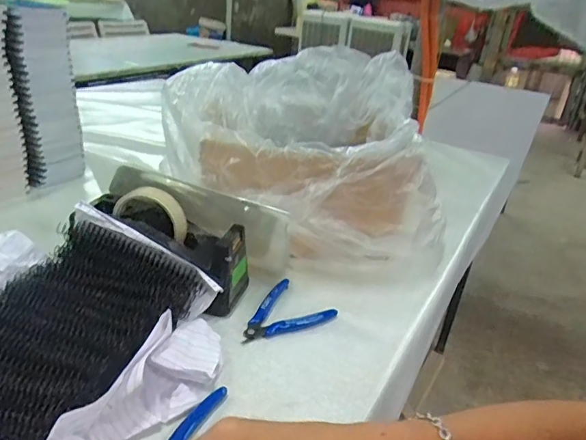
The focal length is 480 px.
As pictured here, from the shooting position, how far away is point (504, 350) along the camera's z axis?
161.2 cm

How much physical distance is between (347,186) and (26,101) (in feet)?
1.72

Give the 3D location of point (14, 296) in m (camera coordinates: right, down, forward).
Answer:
(-0.273, 0.075, 0.467)

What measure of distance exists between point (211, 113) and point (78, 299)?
0.28 m

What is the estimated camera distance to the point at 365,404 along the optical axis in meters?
0.45

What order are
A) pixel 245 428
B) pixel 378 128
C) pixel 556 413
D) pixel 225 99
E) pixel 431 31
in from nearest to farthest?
pixel 245 428 < pixel 556 413 < pixel 225 99 < pixel 378 128 < pixel 431 31

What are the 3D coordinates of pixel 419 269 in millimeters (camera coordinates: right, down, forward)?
(173, 68, 653)

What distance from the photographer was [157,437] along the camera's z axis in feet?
1.31

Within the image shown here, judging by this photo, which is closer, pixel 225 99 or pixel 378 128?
pixel 225 99

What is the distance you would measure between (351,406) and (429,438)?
155 mm

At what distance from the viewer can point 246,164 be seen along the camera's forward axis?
0.56 m

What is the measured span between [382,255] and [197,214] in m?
0.24

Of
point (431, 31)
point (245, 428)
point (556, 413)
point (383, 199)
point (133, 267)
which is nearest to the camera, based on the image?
point (245, 428)

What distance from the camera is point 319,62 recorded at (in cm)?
76.7

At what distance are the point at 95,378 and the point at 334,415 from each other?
210 mm

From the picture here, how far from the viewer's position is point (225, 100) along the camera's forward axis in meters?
0.63

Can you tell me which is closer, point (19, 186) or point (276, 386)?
point (276, 386)

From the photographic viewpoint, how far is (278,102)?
2.612ft

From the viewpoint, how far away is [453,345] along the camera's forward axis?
5.464 feet

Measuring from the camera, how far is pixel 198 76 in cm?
66.1

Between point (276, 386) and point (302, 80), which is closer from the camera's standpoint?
point (276, 386)

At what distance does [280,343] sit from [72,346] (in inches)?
7.97

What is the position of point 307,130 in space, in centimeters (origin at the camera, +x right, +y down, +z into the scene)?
(2.4, -14.7, 78.9)
